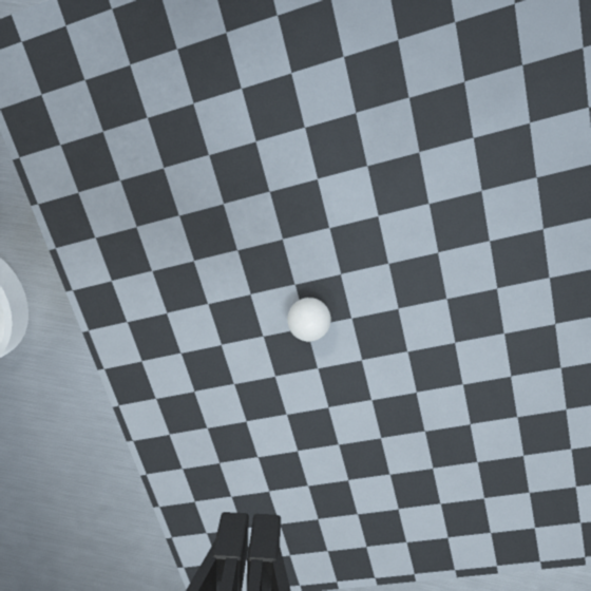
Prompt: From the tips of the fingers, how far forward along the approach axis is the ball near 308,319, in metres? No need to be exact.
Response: Looks like 0.17 metres.

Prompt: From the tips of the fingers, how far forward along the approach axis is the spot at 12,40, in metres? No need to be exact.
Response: Looks like 0.22 metres.

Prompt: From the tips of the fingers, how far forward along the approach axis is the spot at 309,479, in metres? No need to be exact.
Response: Looks like 0.19 metres.

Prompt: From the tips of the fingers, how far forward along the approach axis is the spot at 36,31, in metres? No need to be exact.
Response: Looks like 0.22 metres.

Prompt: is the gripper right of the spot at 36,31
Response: yes

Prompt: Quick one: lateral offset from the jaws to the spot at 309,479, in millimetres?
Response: About 18 millimetres right, I think.

